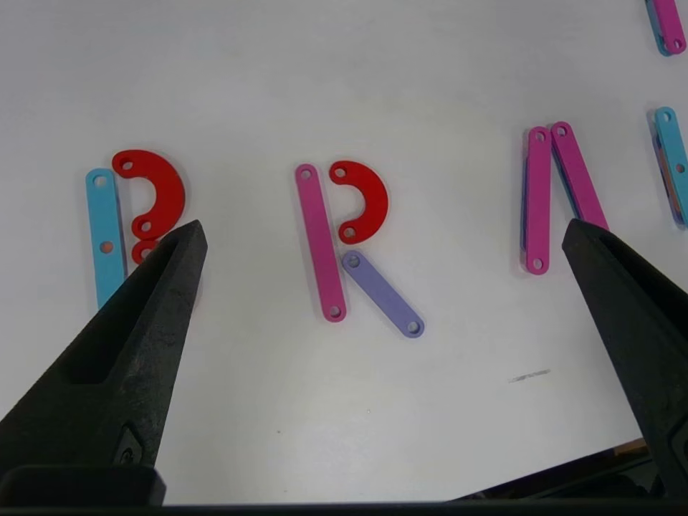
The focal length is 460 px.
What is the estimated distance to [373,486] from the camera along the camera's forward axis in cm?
35.1

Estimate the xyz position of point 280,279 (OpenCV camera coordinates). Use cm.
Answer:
(-4.9, 1.7, 36.6)

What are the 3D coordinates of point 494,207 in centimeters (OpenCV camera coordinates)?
(13.0, -4.4, 39.5)

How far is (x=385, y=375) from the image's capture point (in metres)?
0.364

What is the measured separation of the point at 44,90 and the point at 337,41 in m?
0.241

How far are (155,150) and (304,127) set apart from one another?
121mm

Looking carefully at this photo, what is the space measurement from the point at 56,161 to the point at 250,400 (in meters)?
0.238

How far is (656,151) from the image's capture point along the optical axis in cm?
42.3

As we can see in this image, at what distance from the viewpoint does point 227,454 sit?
0.342 m

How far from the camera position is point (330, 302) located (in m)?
0.361

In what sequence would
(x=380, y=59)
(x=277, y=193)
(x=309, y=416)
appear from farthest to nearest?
1. (x=380, y=59)
2. (x=277, y=193)
3. (x=309, y=416)

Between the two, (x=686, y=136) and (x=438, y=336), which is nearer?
(x=438, y=336)

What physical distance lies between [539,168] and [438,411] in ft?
0.726

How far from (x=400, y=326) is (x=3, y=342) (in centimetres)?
29.2

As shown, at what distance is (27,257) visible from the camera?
347mm

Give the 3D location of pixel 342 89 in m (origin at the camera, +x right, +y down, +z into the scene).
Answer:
(0.000, -0.144, 0.395)

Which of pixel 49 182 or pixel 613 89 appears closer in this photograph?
pixel 49 182

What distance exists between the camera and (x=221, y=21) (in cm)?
39.2

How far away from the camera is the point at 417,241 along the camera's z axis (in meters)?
0.383

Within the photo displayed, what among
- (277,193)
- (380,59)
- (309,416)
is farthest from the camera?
(380,59)

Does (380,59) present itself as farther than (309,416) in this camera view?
Yes

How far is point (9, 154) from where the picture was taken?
35.6 cm

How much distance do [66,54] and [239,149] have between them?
0.159 meters
